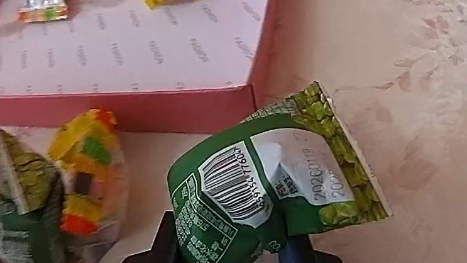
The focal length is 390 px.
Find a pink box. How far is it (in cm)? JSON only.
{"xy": [186, 65], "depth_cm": 20.9}
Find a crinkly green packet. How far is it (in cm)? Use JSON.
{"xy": [284, 173], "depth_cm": 9.3}
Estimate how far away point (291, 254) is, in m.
0.093
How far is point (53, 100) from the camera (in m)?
0.171
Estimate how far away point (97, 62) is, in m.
0.225
